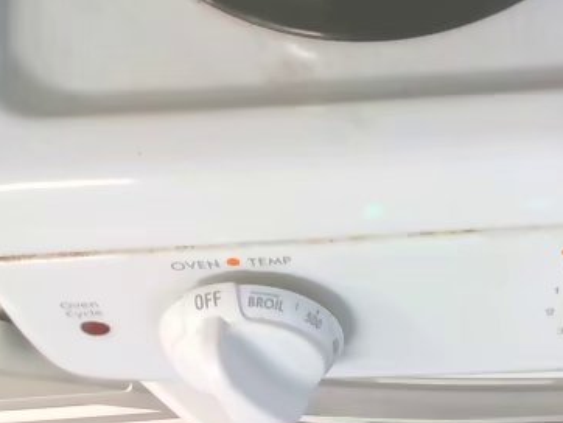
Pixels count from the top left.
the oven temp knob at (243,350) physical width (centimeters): 5.6
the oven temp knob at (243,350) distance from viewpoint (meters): 0.295
